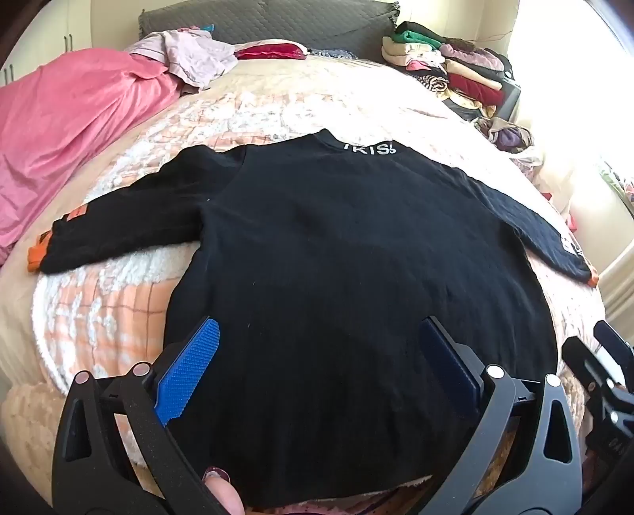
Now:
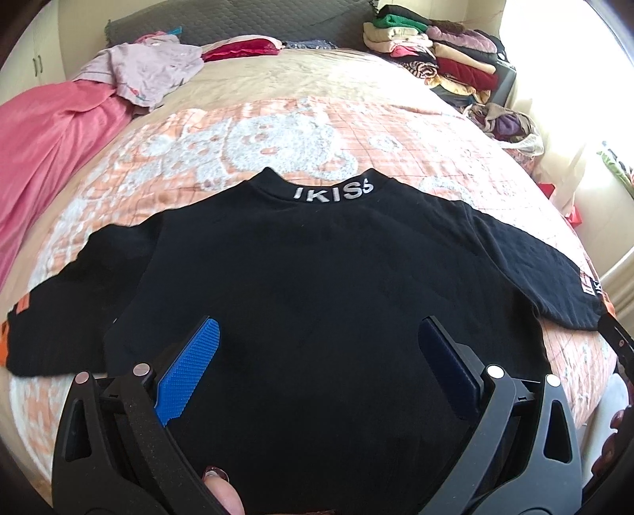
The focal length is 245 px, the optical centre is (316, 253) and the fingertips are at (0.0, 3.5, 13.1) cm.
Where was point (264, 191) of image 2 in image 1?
[323, 142]
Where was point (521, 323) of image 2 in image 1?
[508, 242]
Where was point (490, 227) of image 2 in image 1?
[480, 186]
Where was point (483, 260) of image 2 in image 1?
[475, 202]
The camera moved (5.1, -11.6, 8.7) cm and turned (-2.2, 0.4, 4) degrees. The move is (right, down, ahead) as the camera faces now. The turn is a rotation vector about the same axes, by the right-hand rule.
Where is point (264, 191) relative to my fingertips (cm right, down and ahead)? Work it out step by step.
In image 1: (323, 142)
Lens distortion: too large to triangulate
Depth ≈ 24.9 cm
Right of the camera ≈ -5.5 cm
Down from the camera ≈ -6.5 cm
Offset = (right, down, depth) - fingertips = (-5.5, -6.5, 24.9) - (0.0, 3.5, 13.1) = (-5.5, -10.0, 11.8) cm
Is that point where the fingertips would close? no
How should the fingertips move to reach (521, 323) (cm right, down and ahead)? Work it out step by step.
In image 1: (508, 242)
Lens distortion: too large to triangulate
Depth ≈ 17.1 cm
Right of the camera ≈ 20.4 cm
Down from the camera ≈ 7.0 cm
Offset = (right, down, depth) - fingertips = (20.4, 7.0, 17.1) - (0.0, 3.5, 13.1) = (20.4, 3.5, 4.0) cm
Is that point where the fingertips would close? no
